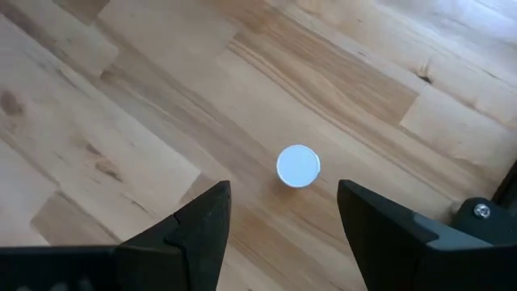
[request] Tell me whether the white cap at (299, 158) is left or right of the end effector.
[reply] That's right.
[request] The white cap at (299, 158) — how far ahead of the fingertips along the approach axis, in inches?
[reply] 2.1 inches in the pointing direction.
